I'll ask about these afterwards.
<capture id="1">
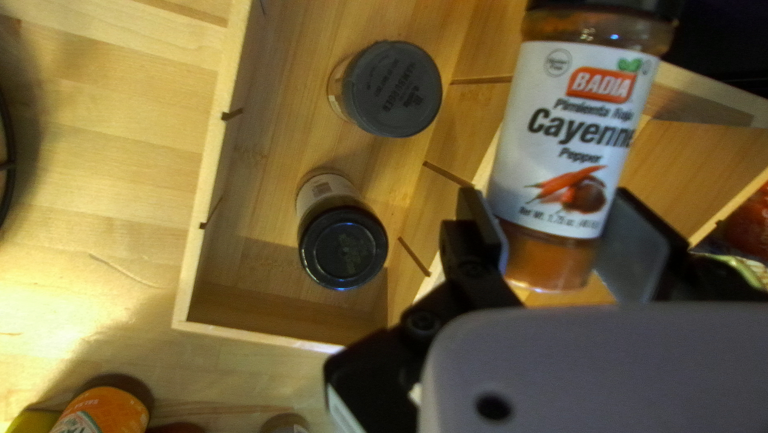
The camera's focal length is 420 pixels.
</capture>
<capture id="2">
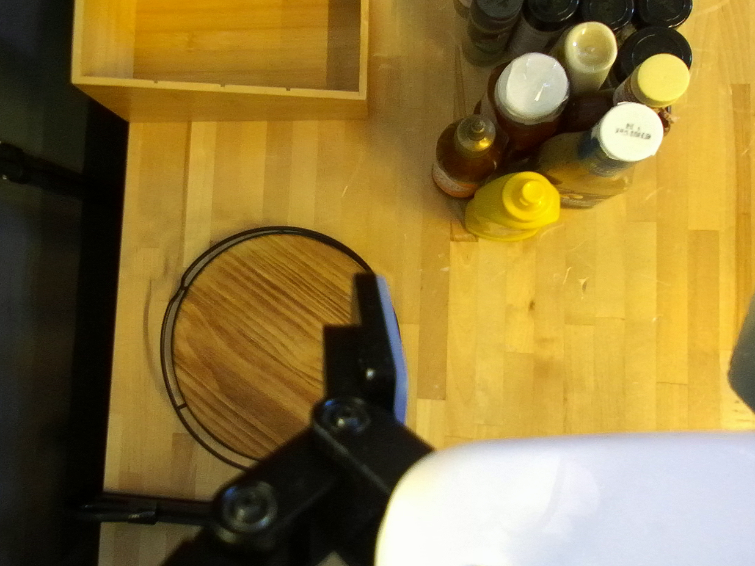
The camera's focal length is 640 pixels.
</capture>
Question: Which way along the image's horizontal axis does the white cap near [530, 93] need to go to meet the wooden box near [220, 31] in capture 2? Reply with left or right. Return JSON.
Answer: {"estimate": "left"}

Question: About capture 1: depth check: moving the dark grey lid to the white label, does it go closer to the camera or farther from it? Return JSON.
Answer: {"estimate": "closer"}

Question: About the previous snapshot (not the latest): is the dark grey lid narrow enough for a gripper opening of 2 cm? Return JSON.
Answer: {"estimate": false}

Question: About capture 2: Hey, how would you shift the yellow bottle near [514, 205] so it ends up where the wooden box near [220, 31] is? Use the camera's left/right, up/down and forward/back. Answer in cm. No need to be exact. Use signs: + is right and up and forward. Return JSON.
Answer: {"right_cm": -26, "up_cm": 20, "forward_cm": 18}

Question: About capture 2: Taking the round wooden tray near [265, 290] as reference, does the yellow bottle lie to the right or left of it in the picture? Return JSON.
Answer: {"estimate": "right"}

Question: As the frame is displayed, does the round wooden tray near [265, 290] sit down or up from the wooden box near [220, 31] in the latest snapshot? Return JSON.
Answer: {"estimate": "down"}

